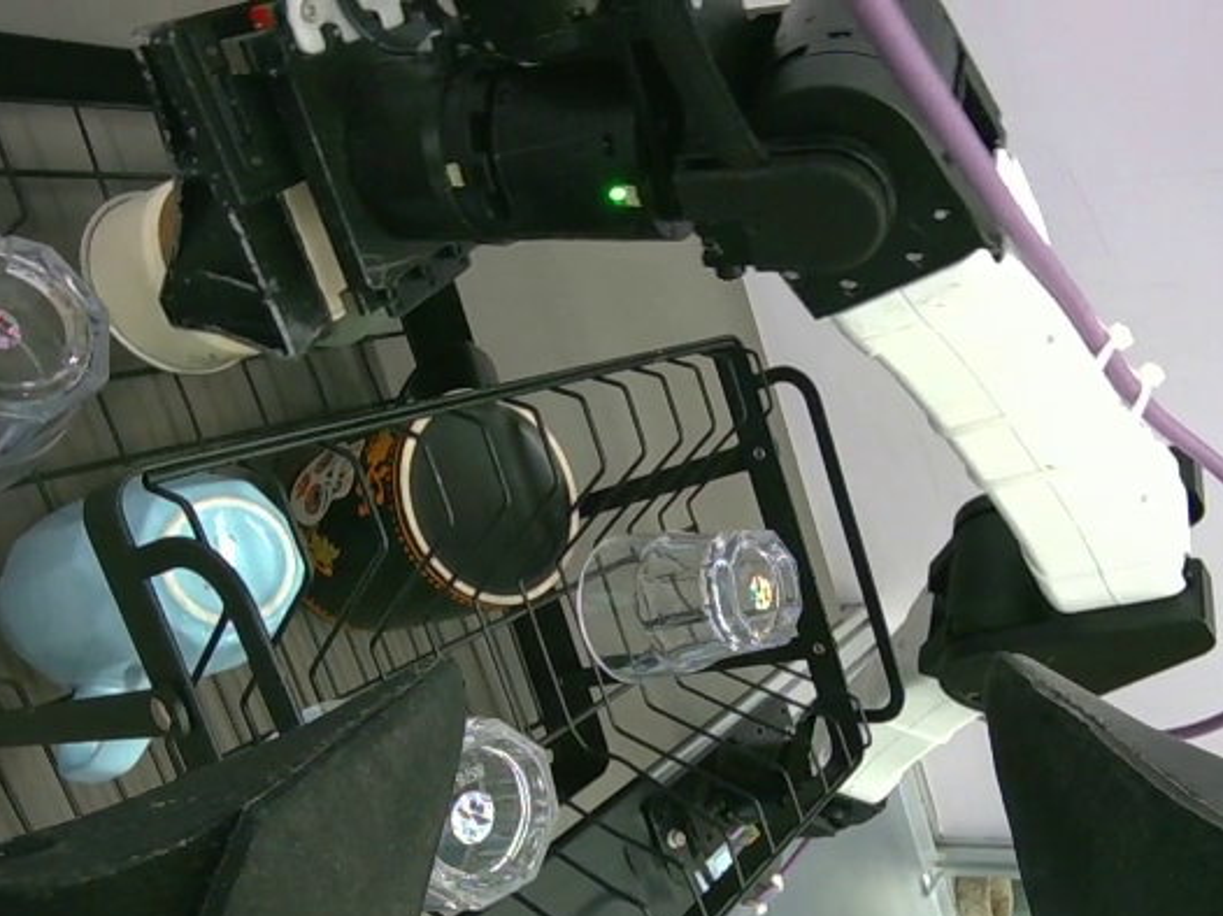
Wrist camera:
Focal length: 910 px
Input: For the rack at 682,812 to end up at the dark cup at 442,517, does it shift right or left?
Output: Left
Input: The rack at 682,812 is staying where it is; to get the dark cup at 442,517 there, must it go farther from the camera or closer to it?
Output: Farther
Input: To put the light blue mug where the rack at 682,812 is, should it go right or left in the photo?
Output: Right
